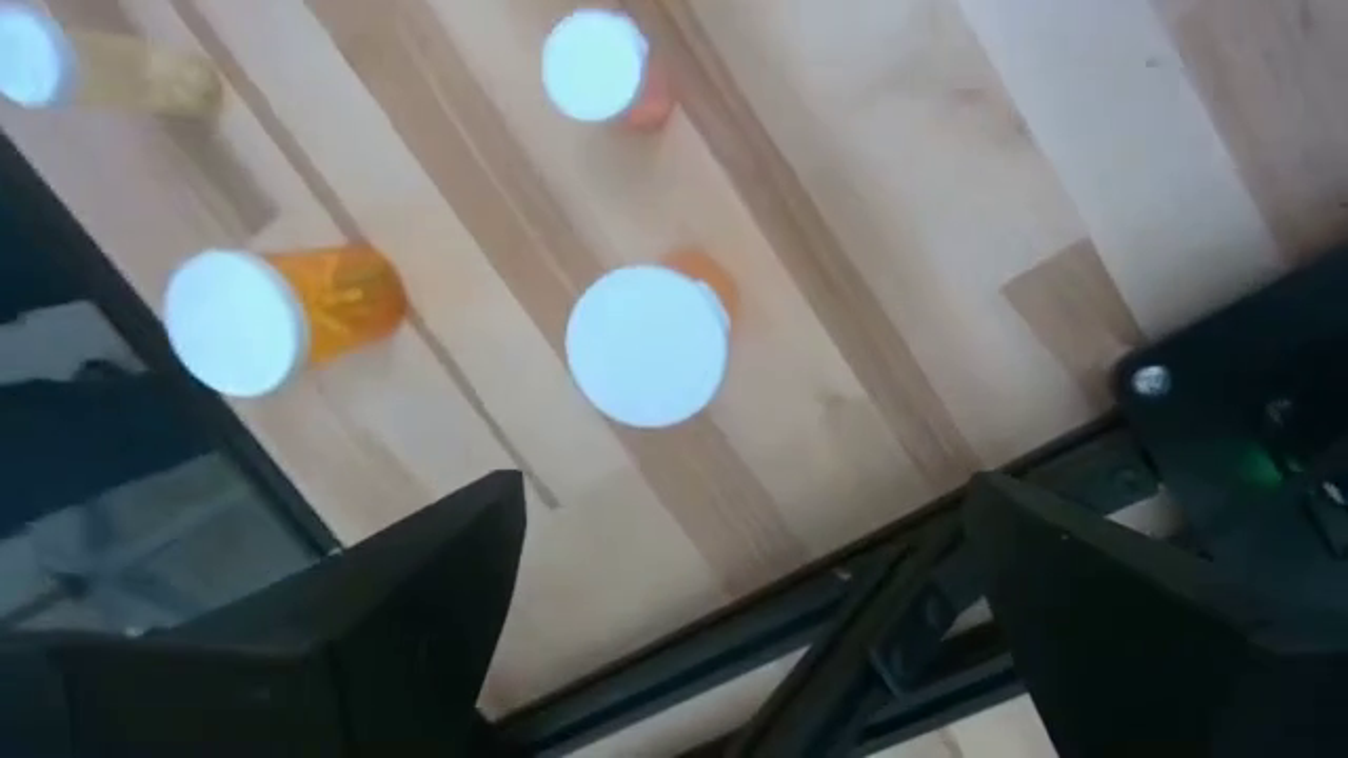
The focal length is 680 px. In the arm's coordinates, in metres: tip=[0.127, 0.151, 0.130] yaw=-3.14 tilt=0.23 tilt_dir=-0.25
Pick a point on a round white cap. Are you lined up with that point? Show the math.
Round white cap: pixel (597, 45)
Spot straight below the gripper: (802, 317)
Error right in the picture ≈ -0.051 m
Error up in the picture ≈ 0.079 m
Picture right, in the arm's axes = (cos(yaw), sin(yaw)) = (cos(-3.14), sin(-3.14)) = (-1.000, -0.002)
Picture up, in the arm's axes = (-sin(yaw), cos(yaw)) = (0.002, -1.000)
Move = error right × picture right + error up × picture up = -0.051 × (-1.000, -0.002) + 0.079 × (0.002, -1.000) = (0.051, -0.079) m
New position = tip + move = (0.127, 0.151) + (0.051, -0.079) = (0.178, 0.072) m
Distance to move = √(0.051² + (-0.079)²) = 0.094 m
Lined up (within 0.02 m)? 0.094 ≥ 0.02, so no
